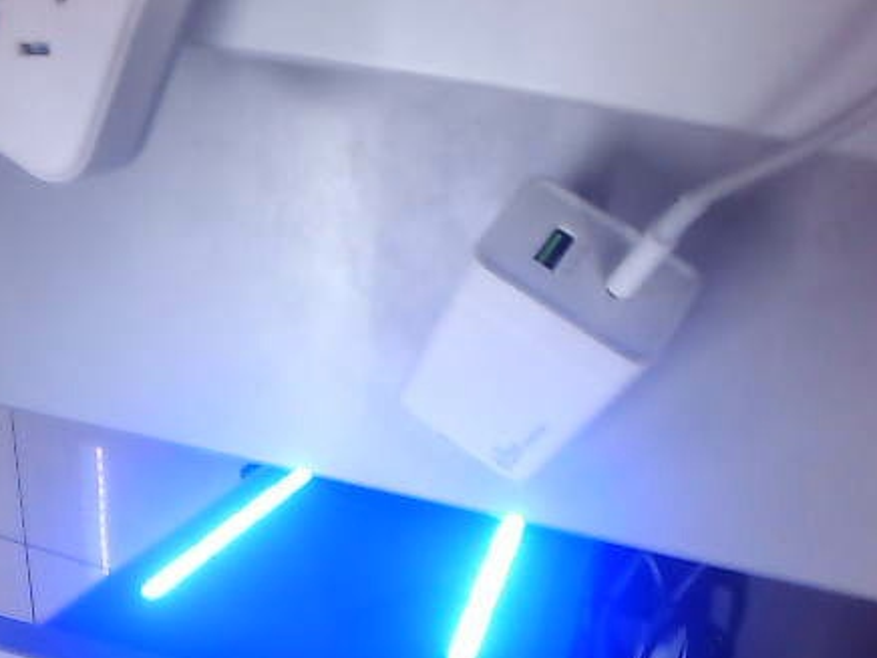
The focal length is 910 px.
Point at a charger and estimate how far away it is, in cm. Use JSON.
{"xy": [546, 331], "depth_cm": 19.7}
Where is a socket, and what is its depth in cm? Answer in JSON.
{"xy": [45, 21], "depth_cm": 18.8}
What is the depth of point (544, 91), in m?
0.179
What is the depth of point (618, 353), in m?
0.190
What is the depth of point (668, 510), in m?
0.259
